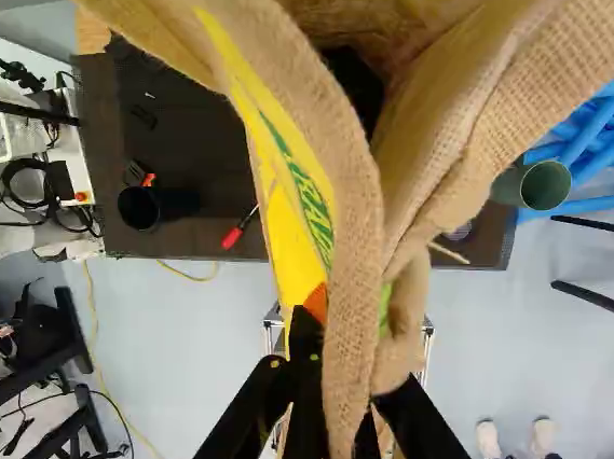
How much is the distance from the dark cup seen at (146,207) to the red-handled screwdriver seen at (232,236)? 19.3 centimeters
The dark cup length? 17.8 centimeters
Width of the dark cup please. 7.3 centimeters
At what distance from the camera does the red-handled screwdriver appear? 67.1 centimeters
What's the distance from my viewpoint to the dark cup? 55.9 centimeters
